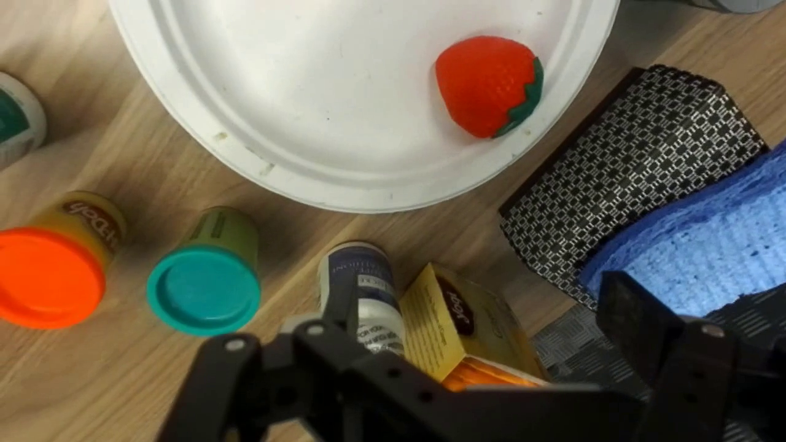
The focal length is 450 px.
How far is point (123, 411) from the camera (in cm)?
31.9
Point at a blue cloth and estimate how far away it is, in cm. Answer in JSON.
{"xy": [706, 239], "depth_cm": 20.1}
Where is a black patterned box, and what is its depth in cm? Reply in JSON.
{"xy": [632, 159], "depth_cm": 20.7}
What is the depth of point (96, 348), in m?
0.288
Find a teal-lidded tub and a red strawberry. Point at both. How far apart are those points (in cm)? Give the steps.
Teal-lidded tub: at (206, 292), depth ≈ 21.6 cm
Red strawberry: at (484, 86), depth ≈ 20.6 cm
Offset across the image ≈ 16.3 cm
Depth offset = 21.6 - 20.6 = 1.0 cm
Distance = √(offset across the image² + depth offset²) = √(16.3² + 1.0²) = 16.3 cm
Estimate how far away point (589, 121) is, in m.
0.249
